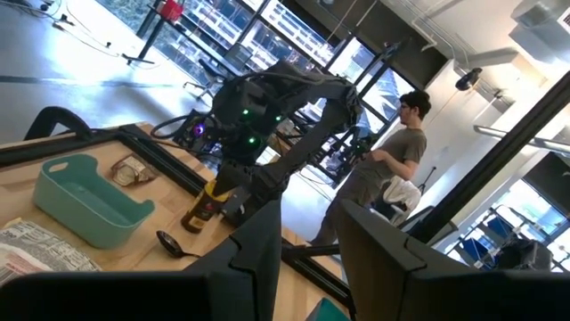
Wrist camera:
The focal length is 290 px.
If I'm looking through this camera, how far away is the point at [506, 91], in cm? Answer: 396.6 cm
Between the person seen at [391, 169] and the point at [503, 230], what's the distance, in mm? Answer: 3238 mm
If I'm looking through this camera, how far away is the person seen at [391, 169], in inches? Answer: 80.8 in
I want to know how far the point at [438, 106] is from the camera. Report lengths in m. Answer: 4.265 m
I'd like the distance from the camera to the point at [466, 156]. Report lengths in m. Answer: 4.190 m
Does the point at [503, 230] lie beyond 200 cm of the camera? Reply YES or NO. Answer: YES
